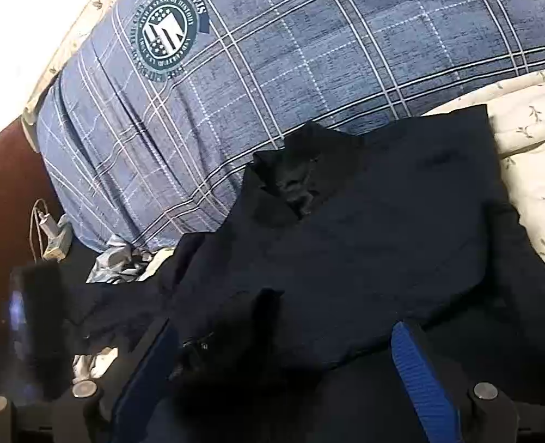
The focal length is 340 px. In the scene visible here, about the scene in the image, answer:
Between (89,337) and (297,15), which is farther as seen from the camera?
(89,337)

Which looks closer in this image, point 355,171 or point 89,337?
point 355,171

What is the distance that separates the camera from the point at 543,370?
0.118 meters

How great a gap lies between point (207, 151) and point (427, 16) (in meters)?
0.343

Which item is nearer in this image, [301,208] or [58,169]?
[301,208]

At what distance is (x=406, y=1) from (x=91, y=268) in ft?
2.301

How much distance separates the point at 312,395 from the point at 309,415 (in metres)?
0.015

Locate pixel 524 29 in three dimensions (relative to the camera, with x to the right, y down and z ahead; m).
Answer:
(0.267, -0.210, 0.236)

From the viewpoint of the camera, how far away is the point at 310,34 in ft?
1.163

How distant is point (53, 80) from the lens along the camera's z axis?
0.603 m

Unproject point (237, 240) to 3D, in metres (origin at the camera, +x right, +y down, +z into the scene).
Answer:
(-0.045, 0.023, 0.424)

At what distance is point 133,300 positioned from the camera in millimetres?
463

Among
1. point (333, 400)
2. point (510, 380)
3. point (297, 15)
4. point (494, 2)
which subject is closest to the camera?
point (510, 380)

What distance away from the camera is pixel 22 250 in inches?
25.89

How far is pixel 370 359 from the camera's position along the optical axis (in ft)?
0.657

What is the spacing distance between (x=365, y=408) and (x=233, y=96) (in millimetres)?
389

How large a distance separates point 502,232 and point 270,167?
0.295m

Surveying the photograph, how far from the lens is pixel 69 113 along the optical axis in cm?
56.2

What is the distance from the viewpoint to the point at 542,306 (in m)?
0.133

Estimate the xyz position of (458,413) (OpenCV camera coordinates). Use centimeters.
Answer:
(4.4, 4.6, 6.1)

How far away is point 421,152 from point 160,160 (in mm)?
395

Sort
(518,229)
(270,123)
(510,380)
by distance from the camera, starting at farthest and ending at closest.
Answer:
(270,123) → (518,229) → (510,380)

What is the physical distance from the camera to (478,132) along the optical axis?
244 mm
